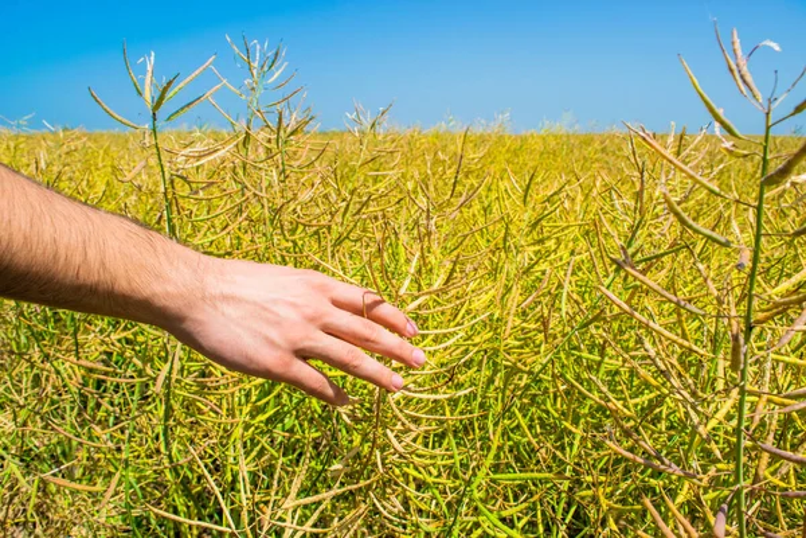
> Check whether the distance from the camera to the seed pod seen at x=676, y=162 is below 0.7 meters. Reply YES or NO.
YES.
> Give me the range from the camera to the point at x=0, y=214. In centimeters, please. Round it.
70 centimeters.
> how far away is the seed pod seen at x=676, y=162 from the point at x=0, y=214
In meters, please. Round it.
0.50 meters.
